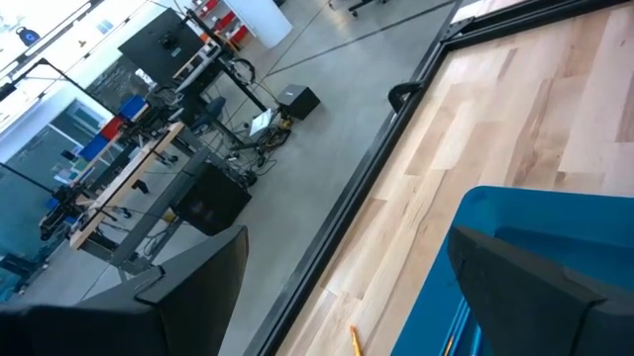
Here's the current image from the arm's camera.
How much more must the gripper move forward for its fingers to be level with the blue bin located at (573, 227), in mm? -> 187 mm
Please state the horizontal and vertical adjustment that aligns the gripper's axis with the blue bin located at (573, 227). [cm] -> Right by 24.2 cm, then down by 9.7 cm
